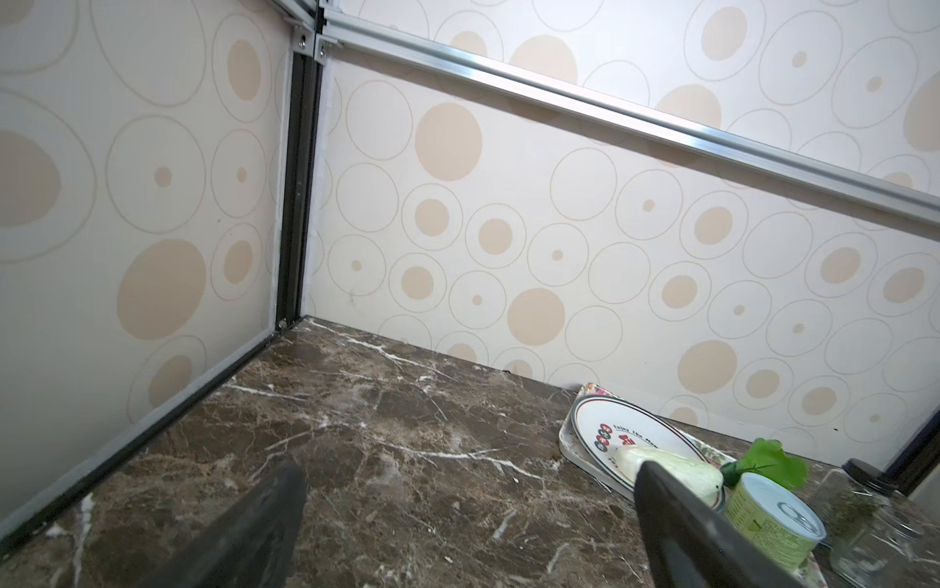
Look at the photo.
### Robot, how far forward along the tool axis is the green can from your fingertips?
Around 146 millimetres forward.

### The green can - right of the hand or not? Yes or no?
Yes.

### In the gripper's own coordinates, how far up or down is the green can from its approach axis?
The green can is 265 millimetres down.

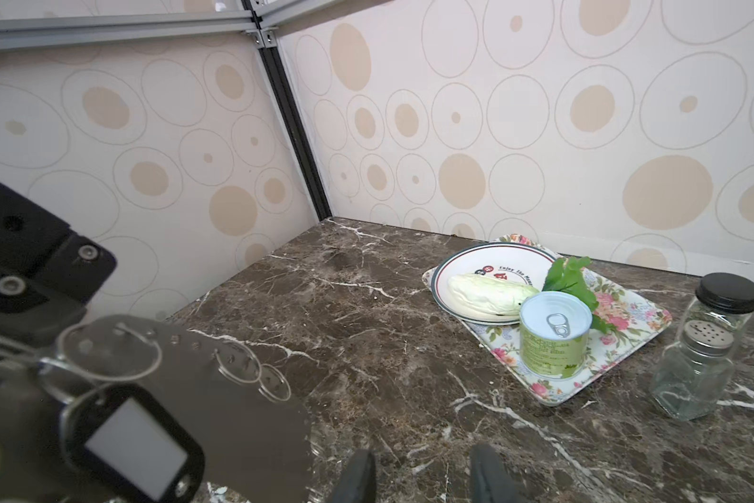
### Robot, how far forward along the tool axis is the can from your fingertips?
Around 240 millimetres forward.

### The can - right of the hand or not? Yes or no?
Yes.

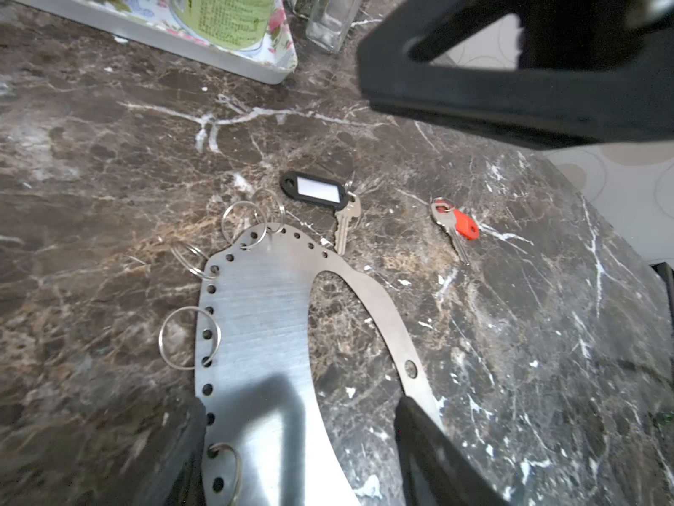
### Robot, how far forward along the tool axis is the green can from your fingertips?
Around 188 millimetres forward.

### The green can - right of the hand or not? Yes or no?
No.

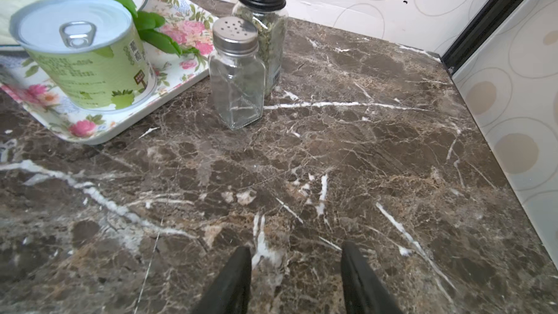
### Robot, how far forward along the tool axis is the green can from your fingertips?
Around 115 millimetres forward.

### The floral tray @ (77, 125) - right of the hand or not? Yes or no?
No.

